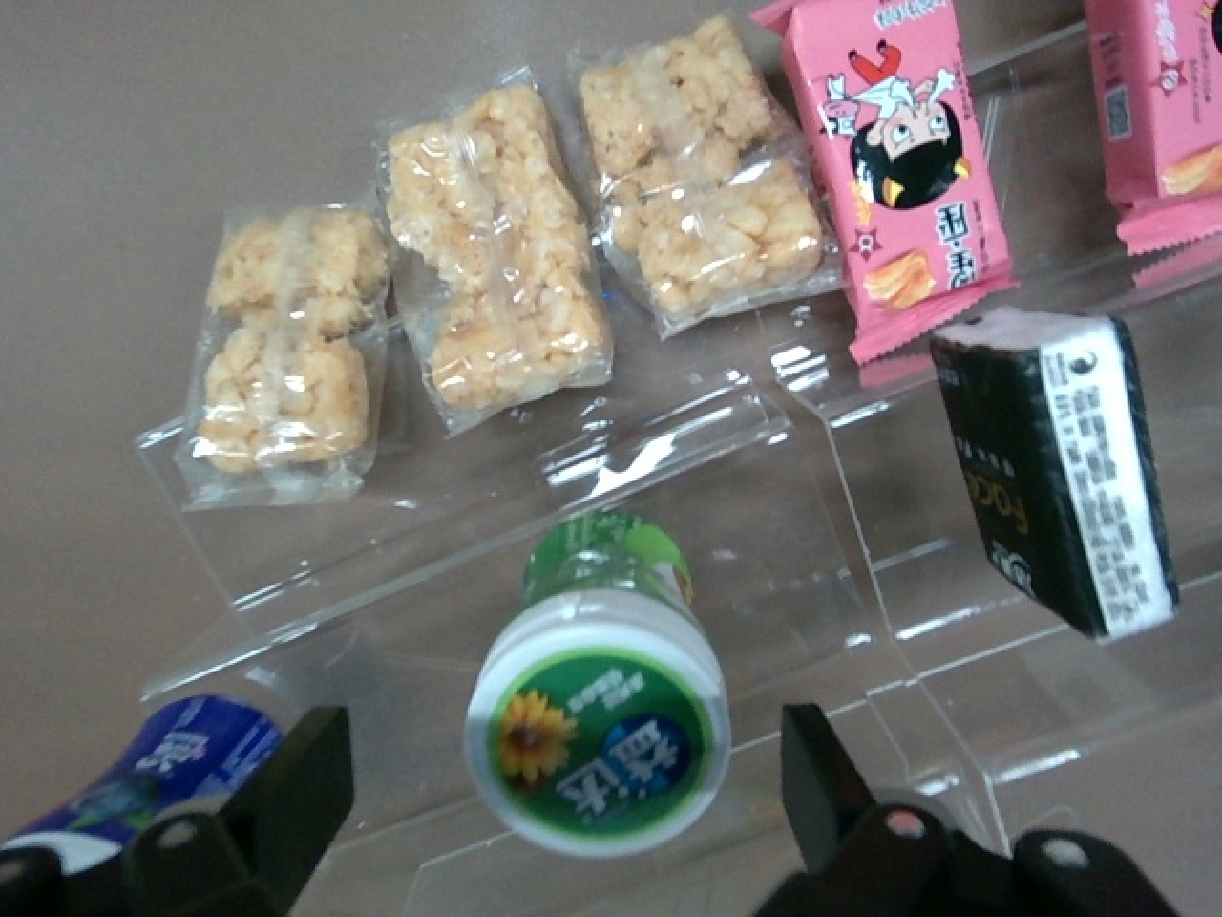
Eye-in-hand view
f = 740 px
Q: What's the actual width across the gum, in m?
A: 0.053 m
